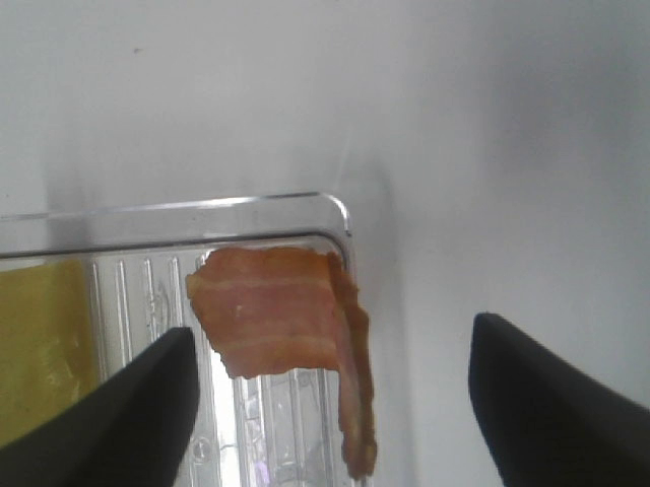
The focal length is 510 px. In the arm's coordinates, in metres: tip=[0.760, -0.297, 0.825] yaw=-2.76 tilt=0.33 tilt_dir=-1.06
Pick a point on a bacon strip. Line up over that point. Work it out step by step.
Bacon strip: pixel (276, 309)
Going straight down, the gripper lands at: (329, 305)
Error right in the image ≈ -0.019 m
Error up in the image ≈ -0.001 m
Image right, in the arm's axes = (cos(yaw), sin(yaw)) = (cos(-2.76), sin(-2.76)) = (-0.928, -0.372)
Image up, in the arm's axes = (-sin(yaw), cos(yaw)) = (0.372, -0.928)
Move = error right · image right + error up · image up = -0.019 · (-0.928, -0.372) + (-0.001) · (0.372, -0.928) = (0.017, 0.008) m
Goal = tip + move = (0.760, -0.297) + (0.017, 0.008) = (0.777, -0.289) m
Distance to move = √(0.017² + 0.008²) = 0.019 m
Already lined up (within 0.02 m)? 0.019 < 0.02, so yes
